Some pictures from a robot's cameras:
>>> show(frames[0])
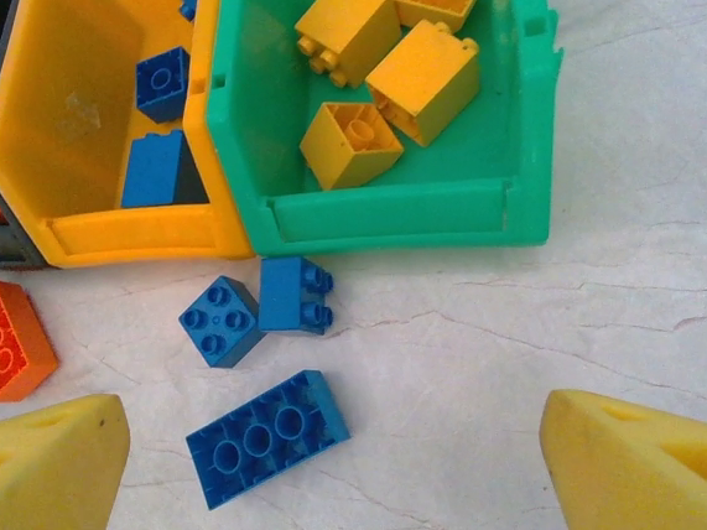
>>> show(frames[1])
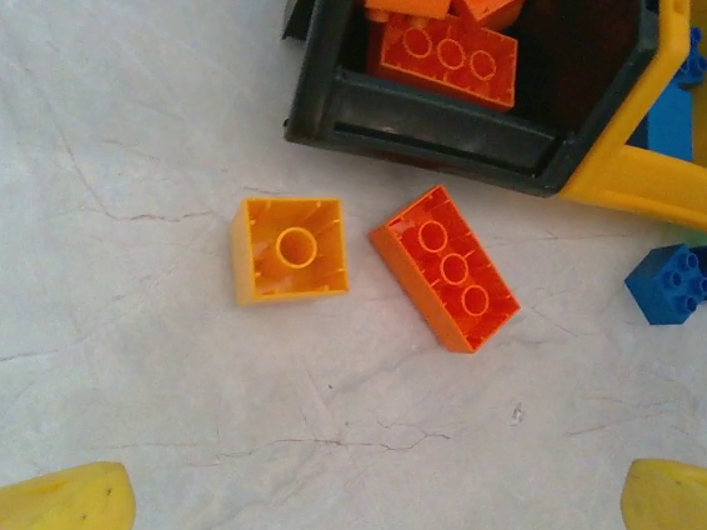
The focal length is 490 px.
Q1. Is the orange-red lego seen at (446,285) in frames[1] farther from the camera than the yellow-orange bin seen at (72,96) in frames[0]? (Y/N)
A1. N

